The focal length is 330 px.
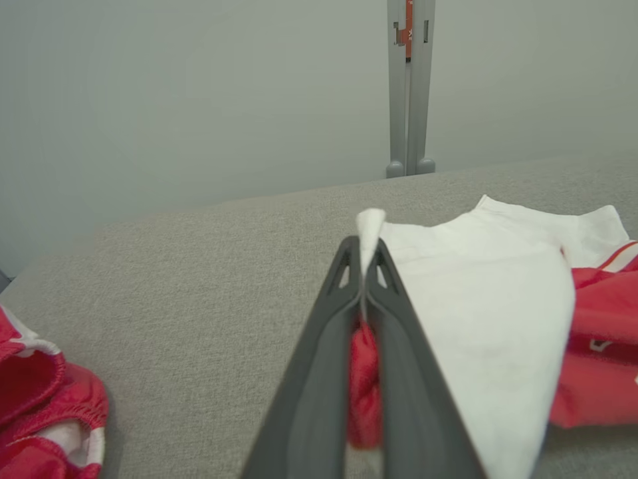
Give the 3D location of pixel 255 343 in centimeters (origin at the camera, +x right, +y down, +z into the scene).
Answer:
(-4.4, 7.4, 23.7)

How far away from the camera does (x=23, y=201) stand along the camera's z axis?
717 millimetres

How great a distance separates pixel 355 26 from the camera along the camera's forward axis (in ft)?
1.731

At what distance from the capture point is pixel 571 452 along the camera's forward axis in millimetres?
155

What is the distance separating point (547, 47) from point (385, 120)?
330 millimetres

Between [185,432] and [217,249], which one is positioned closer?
[185,432]

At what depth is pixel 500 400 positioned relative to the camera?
0.085m

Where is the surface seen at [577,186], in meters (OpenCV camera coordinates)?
(0.283, -0.058, 0.324)

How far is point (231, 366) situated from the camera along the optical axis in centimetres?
22.7

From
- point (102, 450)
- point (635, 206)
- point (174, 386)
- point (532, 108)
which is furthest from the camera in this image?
point (532, 108)

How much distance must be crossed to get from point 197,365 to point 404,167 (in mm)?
597

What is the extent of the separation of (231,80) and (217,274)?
1.392 feet

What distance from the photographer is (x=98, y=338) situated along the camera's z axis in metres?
0.268

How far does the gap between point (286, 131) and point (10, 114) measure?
1.624ft

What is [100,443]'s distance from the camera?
18.6cm

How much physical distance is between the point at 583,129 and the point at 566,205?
54.0 cm

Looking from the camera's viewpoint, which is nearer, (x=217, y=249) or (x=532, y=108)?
(x=217, y=249)

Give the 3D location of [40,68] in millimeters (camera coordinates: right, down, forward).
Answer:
(-468, -288, 554)

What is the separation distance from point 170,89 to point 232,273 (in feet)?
1.487

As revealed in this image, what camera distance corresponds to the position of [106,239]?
15.23 inches

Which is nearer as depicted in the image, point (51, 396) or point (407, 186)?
point (51, 396)

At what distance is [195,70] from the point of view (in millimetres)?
566

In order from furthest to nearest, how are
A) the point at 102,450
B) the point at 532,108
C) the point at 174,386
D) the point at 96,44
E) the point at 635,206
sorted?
the point at 532,108 > the point at 96,44 > the point at 635,206 > the point at 174,386 > the point at 102,450
